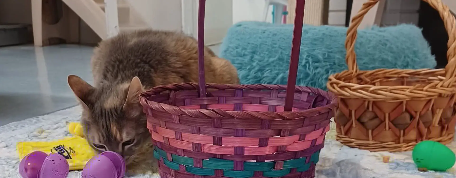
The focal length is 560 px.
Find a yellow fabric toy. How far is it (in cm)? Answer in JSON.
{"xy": [63, 148], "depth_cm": 100.7}
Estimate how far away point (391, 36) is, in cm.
144.2
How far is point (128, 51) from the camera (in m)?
1.067
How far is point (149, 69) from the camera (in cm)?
103.5
